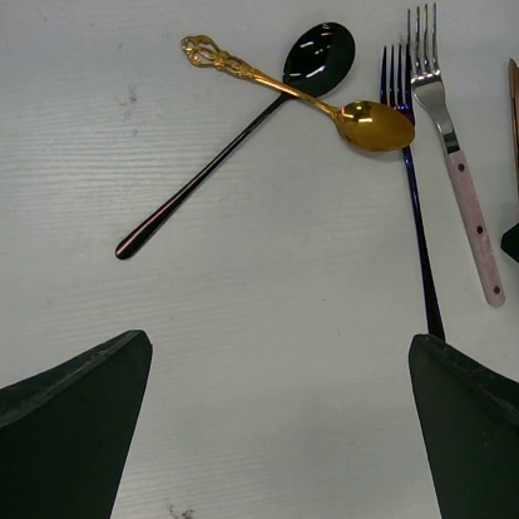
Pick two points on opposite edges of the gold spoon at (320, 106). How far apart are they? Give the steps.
True span ≈ 15.7 cm
Edges: (187, 55), (410, 141)
Span in pixels = √((410 − 187)² + (141 − 55)²) = 239 px
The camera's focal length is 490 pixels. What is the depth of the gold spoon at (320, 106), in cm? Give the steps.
Distance from the camera = focal length × true span / span in pixels = 490 × 15.7 / 239 = 32.2 cm
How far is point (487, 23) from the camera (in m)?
0.355
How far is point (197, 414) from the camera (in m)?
0.321
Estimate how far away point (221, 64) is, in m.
0.319
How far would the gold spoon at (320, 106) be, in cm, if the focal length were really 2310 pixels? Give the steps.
Distance from the camera = focal length × true span / span in pixels = 2310 × 15.7 / 239 = 151.7 cm
